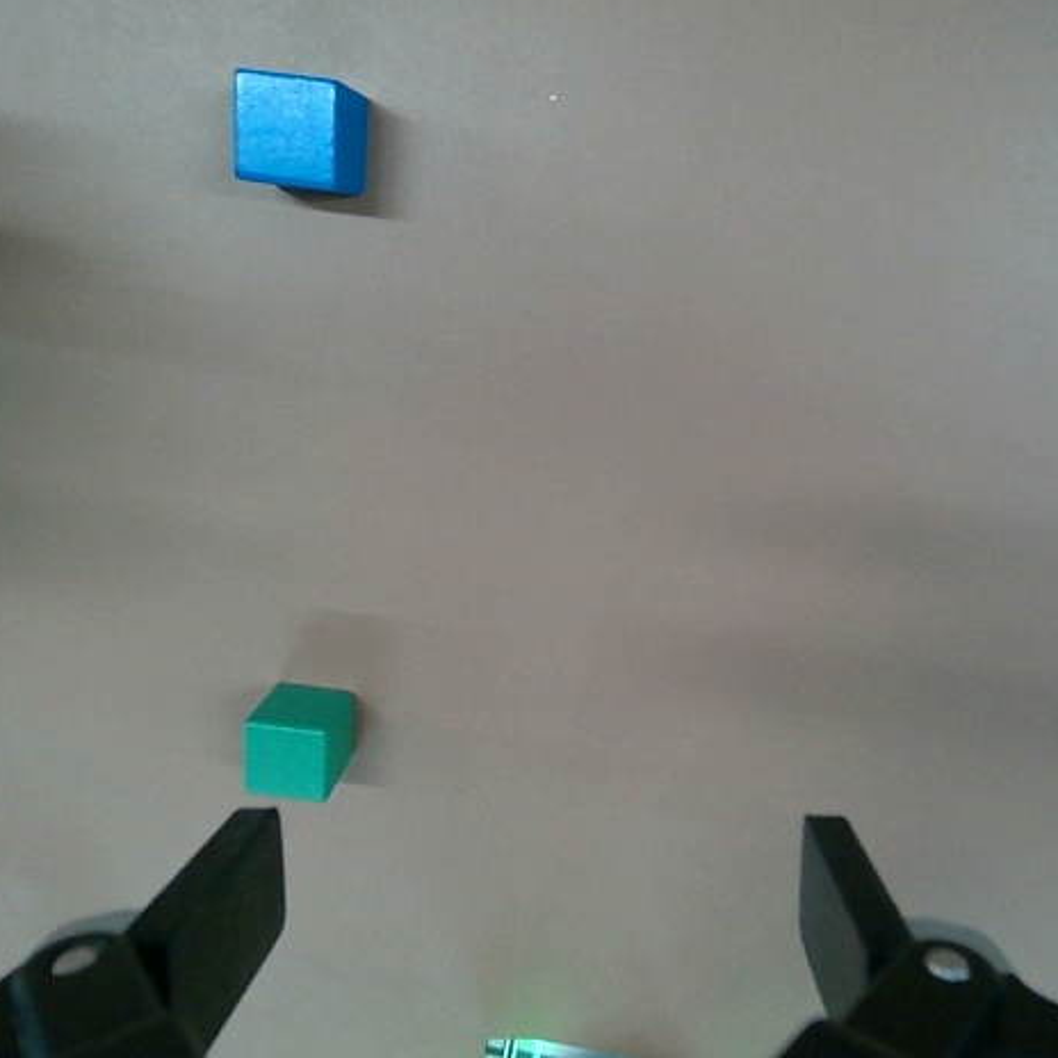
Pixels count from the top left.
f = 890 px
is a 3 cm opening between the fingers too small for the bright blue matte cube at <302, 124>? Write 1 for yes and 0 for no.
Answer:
1
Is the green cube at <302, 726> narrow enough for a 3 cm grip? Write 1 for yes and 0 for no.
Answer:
0
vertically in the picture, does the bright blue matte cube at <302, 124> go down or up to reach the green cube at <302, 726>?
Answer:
Down
